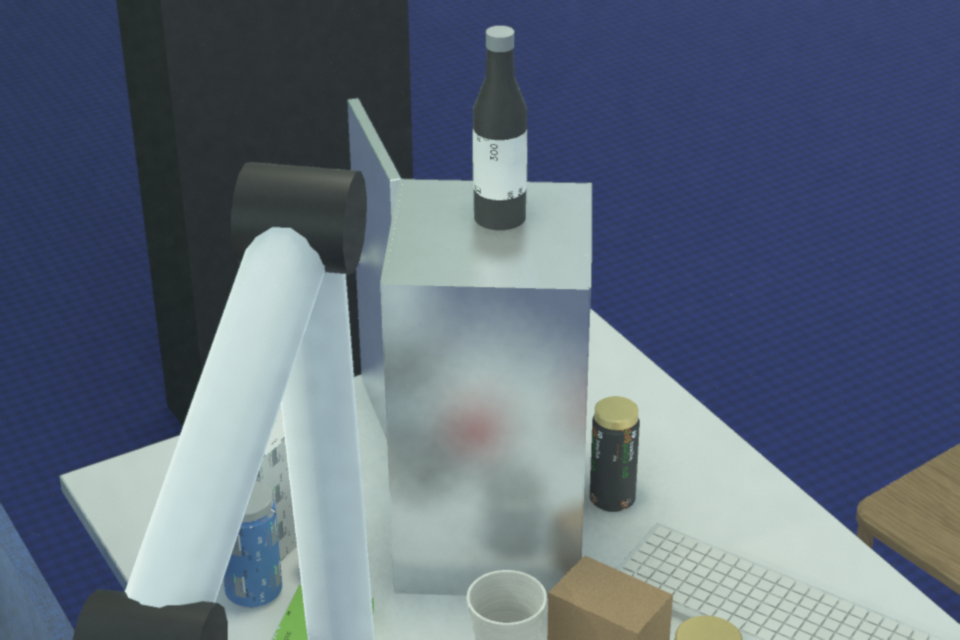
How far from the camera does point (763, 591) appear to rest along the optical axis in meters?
2.182

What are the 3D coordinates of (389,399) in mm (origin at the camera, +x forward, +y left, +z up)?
(2045, 102, -90)

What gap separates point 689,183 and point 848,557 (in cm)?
266.4

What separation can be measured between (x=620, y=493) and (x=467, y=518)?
26.1 cm

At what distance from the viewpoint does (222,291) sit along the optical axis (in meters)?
3.626

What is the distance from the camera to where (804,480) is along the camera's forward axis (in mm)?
3788

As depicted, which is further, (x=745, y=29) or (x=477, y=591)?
(x=745, y=29)

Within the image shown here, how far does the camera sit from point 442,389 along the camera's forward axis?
2.033 m

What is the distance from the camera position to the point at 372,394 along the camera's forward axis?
2.508 m

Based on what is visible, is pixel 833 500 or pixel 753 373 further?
pixel 753 373

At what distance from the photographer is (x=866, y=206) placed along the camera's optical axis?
473.0 cm

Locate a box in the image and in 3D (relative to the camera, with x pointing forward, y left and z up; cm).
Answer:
[607, 606], at (207.7, -14.6, -32.8)

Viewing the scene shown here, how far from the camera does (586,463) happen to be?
2.417 m

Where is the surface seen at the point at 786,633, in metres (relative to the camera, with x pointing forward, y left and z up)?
(2.122, -0.359, -0.367)

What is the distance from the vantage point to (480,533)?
2148 mm

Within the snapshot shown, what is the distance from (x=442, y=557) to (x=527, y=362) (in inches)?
12.02

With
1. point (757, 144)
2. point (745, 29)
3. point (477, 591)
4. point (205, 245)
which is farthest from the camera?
point (745, 29)

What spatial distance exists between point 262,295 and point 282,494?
81.2 centimetres
